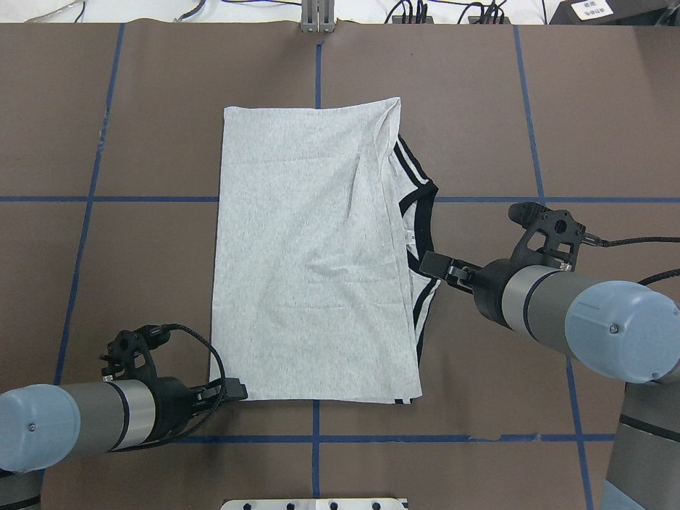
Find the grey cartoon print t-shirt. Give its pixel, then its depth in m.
(320, 297), 0.827 m
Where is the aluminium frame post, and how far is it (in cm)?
(316, 16), 99.2 cm
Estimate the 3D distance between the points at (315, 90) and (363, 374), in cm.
55.0
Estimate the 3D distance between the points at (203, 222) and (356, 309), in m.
0.31
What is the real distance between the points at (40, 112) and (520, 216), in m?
0.89
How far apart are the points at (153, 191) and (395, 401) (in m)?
0.55
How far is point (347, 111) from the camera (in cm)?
93.8
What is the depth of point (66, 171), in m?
0.92
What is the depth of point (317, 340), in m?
0.80
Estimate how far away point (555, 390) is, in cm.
78.9
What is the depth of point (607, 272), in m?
0.86
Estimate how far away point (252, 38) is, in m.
1.03
